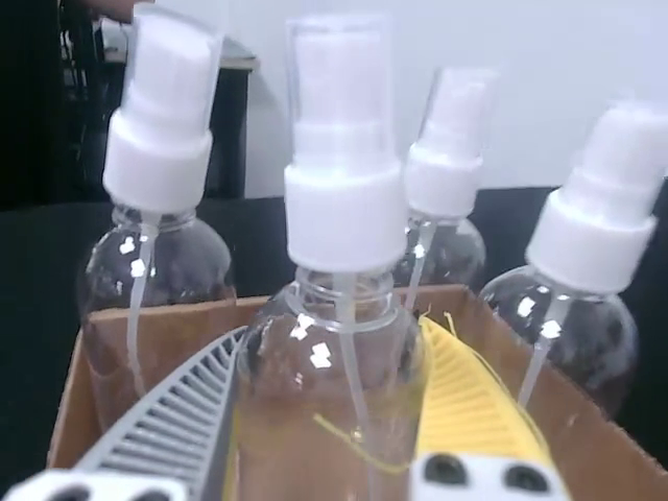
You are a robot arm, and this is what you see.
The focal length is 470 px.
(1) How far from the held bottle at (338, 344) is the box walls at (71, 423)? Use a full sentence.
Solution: The box walls at (71, 423) and the held bottle at (338, 344) sit about 8.0 cm from each other.
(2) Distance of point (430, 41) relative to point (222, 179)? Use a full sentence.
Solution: The estimated distance from point (430, 41) to point (222, 179) is 104.9 cm.
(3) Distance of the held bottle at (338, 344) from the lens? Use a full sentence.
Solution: The image puts the held bottle at (338, 344) at a depth of 9.3 cm.
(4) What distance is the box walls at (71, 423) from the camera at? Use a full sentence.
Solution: The camera depth at the box walls at (71, 423) is 12.5 cm.
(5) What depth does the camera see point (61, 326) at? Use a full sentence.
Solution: The estimated depth of point (61, 326) from the camera is 24.3 cm.
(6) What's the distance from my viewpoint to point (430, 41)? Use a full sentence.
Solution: Point (430, 41) sits 111.1 cm from the camera.
